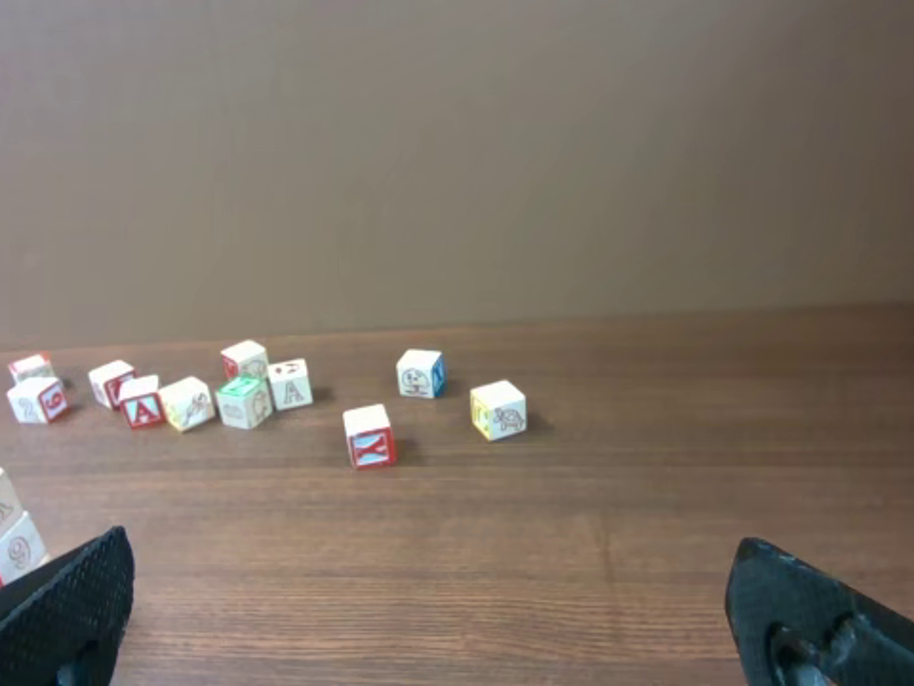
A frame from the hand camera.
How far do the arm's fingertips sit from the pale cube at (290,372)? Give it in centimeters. 43cm
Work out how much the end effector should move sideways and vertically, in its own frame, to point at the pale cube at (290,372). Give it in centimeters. left by 12cm, down by 16cm
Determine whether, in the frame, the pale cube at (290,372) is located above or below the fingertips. above
